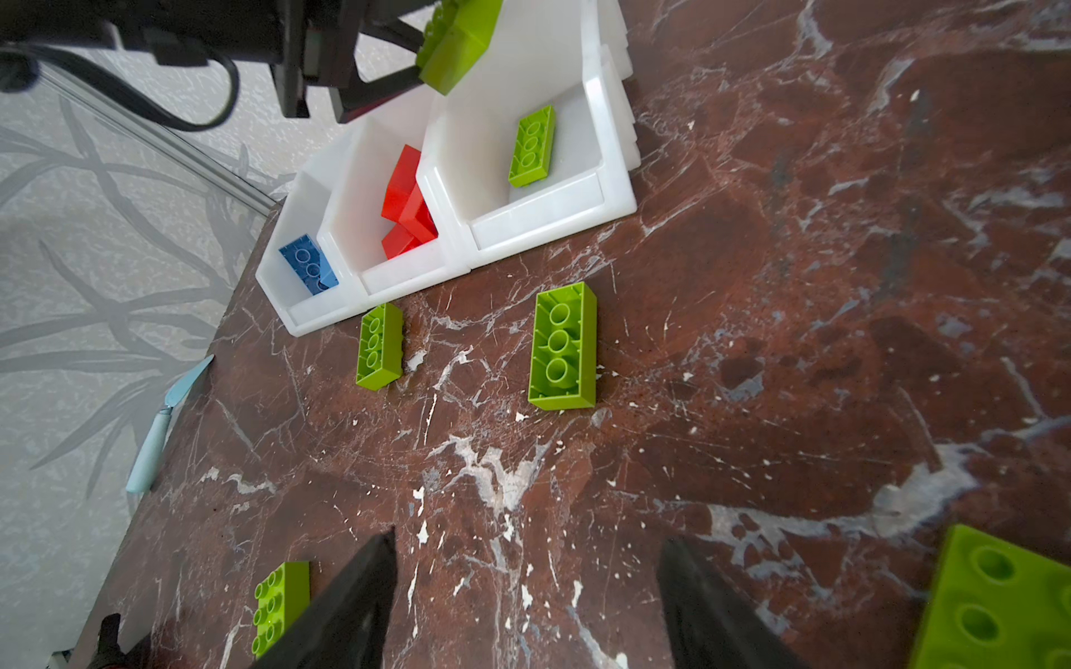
Numbering the items starting from the image's left edge, which gets number 1, the green lego located at (563, 342) or the green brick located at (381, 324)? -> the green brick
When the wrist drifts left in the image from above the green brick located at (381, 324), is it going toward or away from the green lego located at (563, 342)? -> away from
If the picture were mirrored top-to-bottom, would the green lego located at (563, 342) then sit nearer the bottom edge than the red lego located at (403, 179)? -> no
If depth keying removed only the more distant of the green lego located at (563, 342) and the red lego located at (403, 179), would the red lego located at (403, 179) disappear from the picture? -> yes
